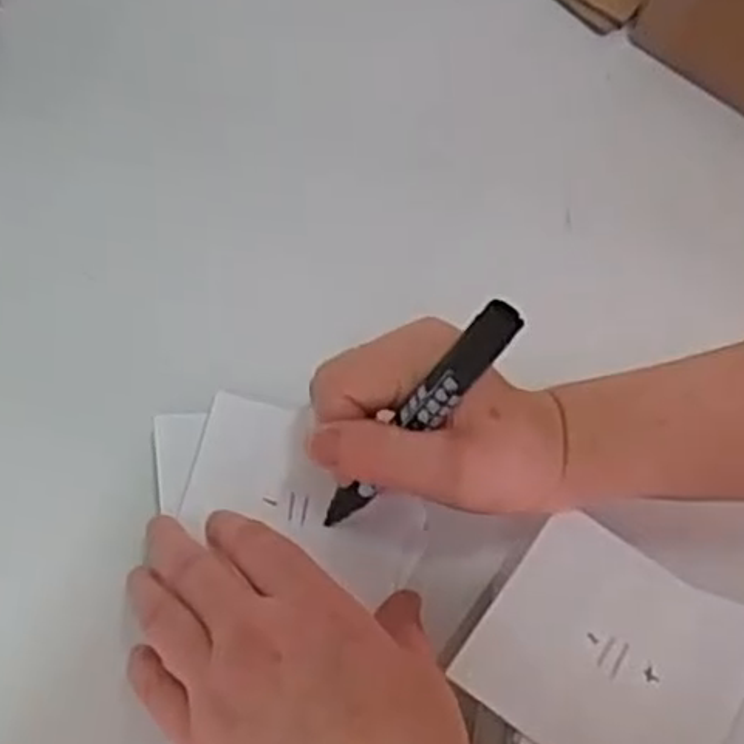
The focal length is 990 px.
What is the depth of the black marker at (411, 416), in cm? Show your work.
Edge pixels: (516, 309), (323, 523)
Physical size across the line of sight ≈ 10.4 cm
Apparent size = √((516 − 323)² + (523 − 309)²) = 288 px
Distance from the camera = focal length × physical size ÷ apparent size = 990 × 10.4 ÷ 288 = 35.8 cm
